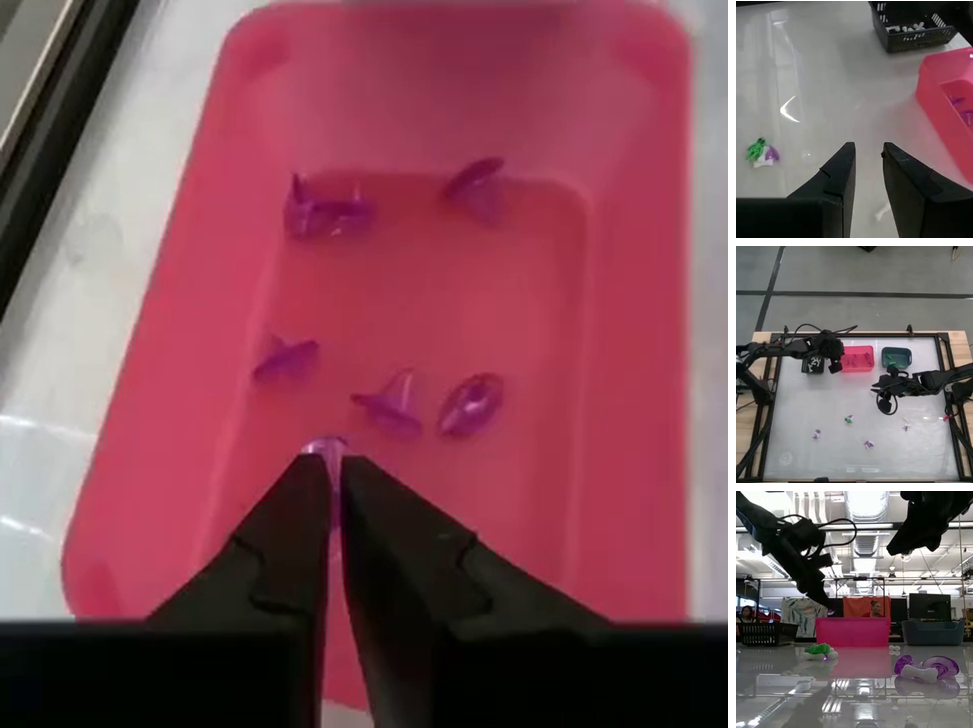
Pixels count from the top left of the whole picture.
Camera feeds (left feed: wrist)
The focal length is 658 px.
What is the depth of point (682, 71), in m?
0.163
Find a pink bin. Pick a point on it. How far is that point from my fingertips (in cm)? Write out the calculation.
Where the fingertips would meet: pixel (335, 484), depth ≈ 11.0 cm
Pink bin: pixel (632, 322), depth ≈ 17.5 cm
Ahead = object depth - fingertip depth = 17.5 - 11.0 = 6.5 cm
Right of the fingertips ≈ 8.6 cm
Down from the fingertips ≈ -3.2 cm
Distance = √(ahead² + right² + down²) = √(6.5² + 8.6² + (-3.2)²) = 11.2 cm
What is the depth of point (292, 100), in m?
0.217
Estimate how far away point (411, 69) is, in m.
0.203
